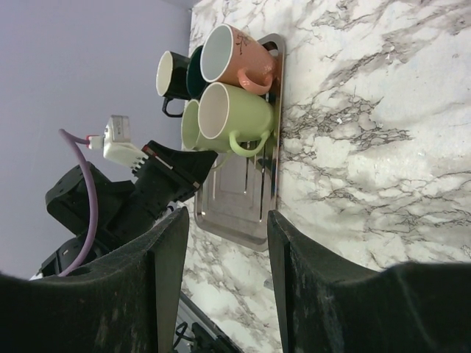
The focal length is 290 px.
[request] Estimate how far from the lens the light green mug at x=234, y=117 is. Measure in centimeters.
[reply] 39.5 centimeters
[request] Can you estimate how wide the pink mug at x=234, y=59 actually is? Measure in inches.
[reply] 2.9 inches
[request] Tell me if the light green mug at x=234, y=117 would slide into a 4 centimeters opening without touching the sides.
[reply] no
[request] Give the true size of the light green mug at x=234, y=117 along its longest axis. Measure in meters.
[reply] 0.118 meters
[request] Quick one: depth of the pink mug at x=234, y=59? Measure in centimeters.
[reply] 38.8 centimeters
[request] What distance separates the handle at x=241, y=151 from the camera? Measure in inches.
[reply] 15.6 inches
